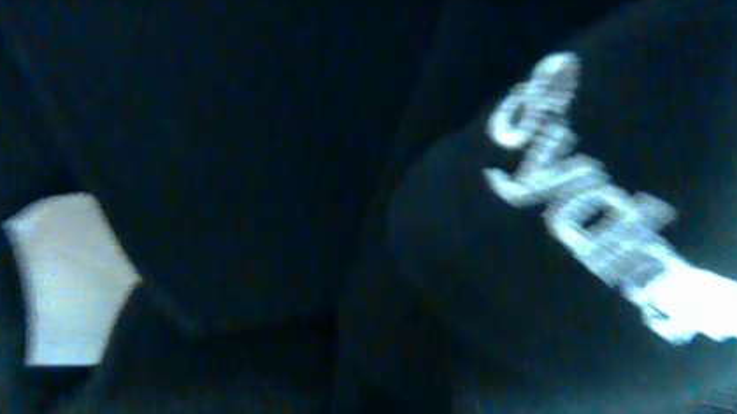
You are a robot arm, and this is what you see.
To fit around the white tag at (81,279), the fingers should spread 16 millimeters.
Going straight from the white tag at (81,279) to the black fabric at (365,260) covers 43 millimeters.
